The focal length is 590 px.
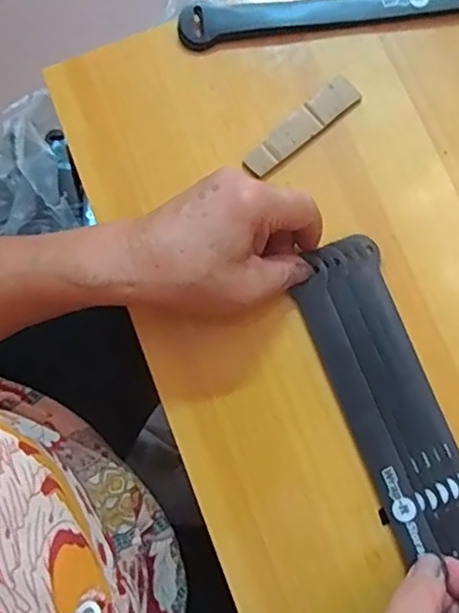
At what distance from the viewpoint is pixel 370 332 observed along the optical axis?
1.167ft

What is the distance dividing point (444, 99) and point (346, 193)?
3.67 inches

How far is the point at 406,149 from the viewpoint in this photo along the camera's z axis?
1.224 feet

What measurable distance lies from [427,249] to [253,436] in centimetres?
15.7

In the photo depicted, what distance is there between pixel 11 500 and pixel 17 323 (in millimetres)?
118

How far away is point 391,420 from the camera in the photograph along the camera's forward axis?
0.348 meters

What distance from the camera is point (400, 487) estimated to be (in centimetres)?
34.1

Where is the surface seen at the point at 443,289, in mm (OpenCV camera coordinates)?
(131, -10, 354)

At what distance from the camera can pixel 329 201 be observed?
36.9 centimetres

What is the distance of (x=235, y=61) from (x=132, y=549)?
1.031 feet

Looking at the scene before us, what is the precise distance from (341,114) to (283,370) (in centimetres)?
16.9

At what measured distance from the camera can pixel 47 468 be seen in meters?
0.274

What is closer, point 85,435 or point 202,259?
point 202,259

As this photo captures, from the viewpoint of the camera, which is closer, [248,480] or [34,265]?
[34,265]

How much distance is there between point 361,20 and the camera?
1.240 ft

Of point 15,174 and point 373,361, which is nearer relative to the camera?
point 373,361

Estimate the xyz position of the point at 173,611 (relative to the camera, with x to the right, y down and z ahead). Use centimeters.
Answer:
(-3.5, 19.6, 40.1)

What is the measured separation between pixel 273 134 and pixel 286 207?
0.084 metres

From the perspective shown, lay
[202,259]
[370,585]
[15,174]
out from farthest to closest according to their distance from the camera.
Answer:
[15,174] > [370,585] > [202,259]

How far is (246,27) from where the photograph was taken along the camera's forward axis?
1.266 ft

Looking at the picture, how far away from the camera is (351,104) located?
0.373 metres

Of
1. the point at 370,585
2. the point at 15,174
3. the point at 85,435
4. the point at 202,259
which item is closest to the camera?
the point at 202,259

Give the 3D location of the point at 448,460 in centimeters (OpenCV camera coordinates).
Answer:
(12.7, 8.9, 34.2)
